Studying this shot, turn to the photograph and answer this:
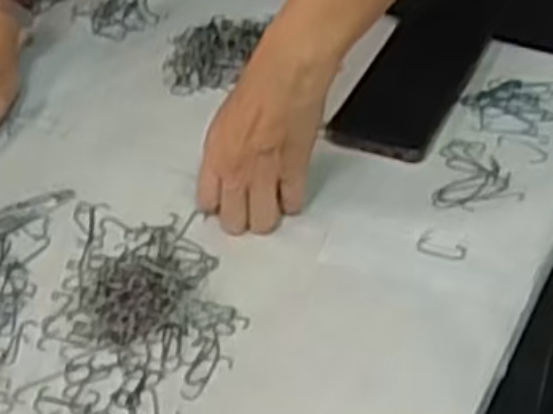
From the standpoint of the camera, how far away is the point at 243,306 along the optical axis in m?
0.630

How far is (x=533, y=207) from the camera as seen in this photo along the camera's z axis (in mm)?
667

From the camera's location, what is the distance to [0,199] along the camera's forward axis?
727mm

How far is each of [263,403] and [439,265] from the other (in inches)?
6.17

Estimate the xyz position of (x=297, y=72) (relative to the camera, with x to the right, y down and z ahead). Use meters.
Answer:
(0.013, -0.084, 0.621)

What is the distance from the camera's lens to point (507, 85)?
0.775 metres

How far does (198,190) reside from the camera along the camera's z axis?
0.691m

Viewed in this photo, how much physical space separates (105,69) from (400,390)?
41.4 centimetres

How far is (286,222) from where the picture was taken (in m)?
0.682

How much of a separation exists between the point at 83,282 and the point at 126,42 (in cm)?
28.5

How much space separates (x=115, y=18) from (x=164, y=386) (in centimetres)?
42.0

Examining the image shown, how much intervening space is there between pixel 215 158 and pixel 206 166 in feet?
0.037

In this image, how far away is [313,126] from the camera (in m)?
0.647

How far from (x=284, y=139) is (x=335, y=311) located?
0.391ft

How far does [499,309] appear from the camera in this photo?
601 millimetres

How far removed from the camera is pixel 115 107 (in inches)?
31.41

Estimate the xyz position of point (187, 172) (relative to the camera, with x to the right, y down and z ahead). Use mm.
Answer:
(-66, -25, 730)

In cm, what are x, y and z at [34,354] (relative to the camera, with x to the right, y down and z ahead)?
(-15.2, 9.3, 61.8)
